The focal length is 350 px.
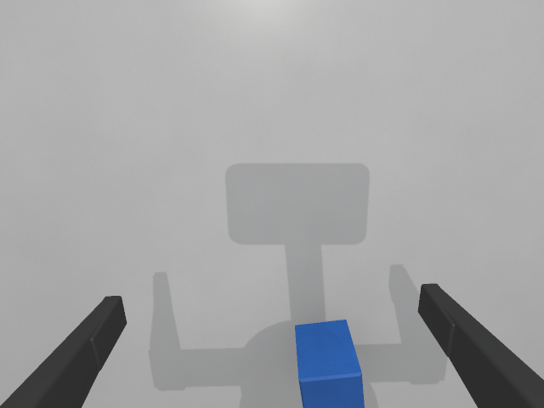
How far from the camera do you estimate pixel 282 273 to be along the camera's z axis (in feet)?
0.551

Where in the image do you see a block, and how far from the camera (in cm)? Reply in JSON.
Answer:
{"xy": [328, 366], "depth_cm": 14.8}

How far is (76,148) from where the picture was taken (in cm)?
15.1

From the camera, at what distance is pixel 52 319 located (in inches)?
7.02

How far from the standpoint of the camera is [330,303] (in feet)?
0.567

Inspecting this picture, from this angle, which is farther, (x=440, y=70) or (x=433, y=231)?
(x=433, y=231)

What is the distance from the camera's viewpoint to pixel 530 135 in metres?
0.146

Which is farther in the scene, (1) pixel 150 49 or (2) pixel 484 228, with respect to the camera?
(2) pixel 484 228

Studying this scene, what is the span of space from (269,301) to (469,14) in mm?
146

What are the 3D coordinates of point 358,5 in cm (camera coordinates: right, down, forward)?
(3.2, -7.4, 13.2)

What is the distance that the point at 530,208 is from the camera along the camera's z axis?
0.512 feet

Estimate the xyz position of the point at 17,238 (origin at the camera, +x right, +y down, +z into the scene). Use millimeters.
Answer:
(-118, 16, 164)

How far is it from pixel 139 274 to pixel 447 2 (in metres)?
0.173

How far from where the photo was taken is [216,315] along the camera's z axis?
0.578ft

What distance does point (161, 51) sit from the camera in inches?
5.43

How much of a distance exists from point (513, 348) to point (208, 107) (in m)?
0.190

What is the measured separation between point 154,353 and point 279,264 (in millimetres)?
83

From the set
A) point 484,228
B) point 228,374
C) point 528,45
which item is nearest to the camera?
point 528,45
